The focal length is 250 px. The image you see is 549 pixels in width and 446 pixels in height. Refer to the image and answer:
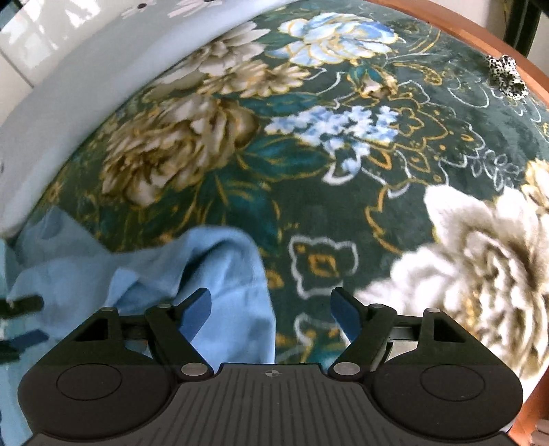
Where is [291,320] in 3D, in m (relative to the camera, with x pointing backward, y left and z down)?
(-0.180, -0.015, 0.062)

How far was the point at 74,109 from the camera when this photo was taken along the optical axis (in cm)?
32.8

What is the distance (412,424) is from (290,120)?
26.3cm

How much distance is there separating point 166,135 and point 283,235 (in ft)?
0.67

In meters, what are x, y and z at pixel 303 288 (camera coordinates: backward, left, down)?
(-0.187, -0.023, 0.039)

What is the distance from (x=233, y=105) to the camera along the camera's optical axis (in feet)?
0.90

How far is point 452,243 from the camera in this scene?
169mm

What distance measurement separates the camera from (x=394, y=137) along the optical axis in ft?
0.70

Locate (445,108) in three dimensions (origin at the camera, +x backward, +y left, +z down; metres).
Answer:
(-0.209, -0.191, -0.139)

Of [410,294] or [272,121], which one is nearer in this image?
[410,294]

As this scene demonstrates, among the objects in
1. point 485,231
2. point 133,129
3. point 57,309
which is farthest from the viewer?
point 133,129

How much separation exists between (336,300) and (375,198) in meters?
0.11

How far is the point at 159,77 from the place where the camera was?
1.163 ft

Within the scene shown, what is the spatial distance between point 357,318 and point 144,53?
495 millimetres

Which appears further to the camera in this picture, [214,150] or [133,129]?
[133,129]

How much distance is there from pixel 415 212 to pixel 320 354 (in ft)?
0.43

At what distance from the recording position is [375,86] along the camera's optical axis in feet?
0.79

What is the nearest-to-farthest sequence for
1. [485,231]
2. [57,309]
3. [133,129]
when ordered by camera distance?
[485,231] → [57,309] → [133,129]

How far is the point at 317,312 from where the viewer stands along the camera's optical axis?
0.18 metres

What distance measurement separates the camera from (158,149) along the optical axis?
279mm

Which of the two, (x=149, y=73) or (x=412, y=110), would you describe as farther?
(x=149, y=73)

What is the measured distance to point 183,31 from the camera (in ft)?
1.07

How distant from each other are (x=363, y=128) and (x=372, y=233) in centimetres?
10.9
